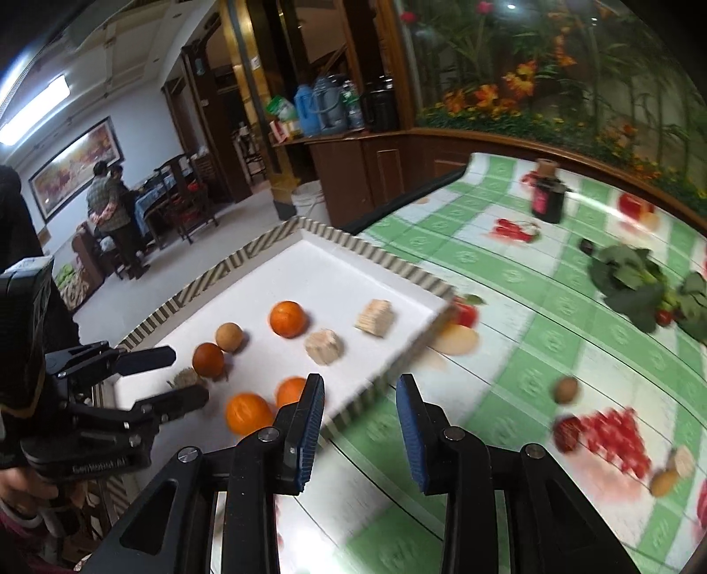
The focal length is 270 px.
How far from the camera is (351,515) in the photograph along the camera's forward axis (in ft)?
0.439

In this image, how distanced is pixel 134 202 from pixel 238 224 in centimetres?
164.8

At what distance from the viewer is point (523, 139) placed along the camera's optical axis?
0.783m

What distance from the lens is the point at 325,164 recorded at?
1.416 meters

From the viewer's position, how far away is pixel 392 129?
111.6cm

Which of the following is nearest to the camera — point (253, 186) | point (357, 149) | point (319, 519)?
point (319, 519)

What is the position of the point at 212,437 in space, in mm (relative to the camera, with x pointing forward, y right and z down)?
(180, -114, 98)

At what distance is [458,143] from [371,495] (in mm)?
1292

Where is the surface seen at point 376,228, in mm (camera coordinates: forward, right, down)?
(356, 29, -116)

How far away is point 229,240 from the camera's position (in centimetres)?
228.2

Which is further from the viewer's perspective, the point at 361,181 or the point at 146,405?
the point at 361,181

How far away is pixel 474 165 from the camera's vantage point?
456mm

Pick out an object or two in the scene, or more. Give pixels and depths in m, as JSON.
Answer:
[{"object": "small brown round fruit", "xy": [567, 390], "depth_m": 0.142}, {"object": "dark jar", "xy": [548, 199], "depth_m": 0.293}]

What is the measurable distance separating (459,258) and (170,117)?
16.411 feet

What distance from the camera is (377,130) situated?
1147 mm

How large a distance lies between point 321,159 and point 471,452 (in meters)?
1.652

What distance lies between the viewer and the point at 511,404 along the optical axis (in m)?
0.165

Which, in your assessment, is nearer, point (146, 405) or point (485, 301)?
point (146, 405)
